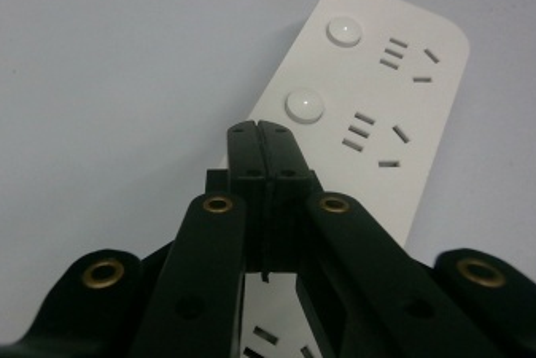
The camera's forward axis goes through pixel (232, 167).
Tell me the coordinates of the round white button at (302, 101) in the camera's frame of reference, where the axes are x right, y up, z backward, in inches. [1.1, 1.0, -5.2]
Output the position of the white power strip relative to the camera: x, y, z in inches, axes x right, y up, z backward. [2.0, 1.2, -5.4]
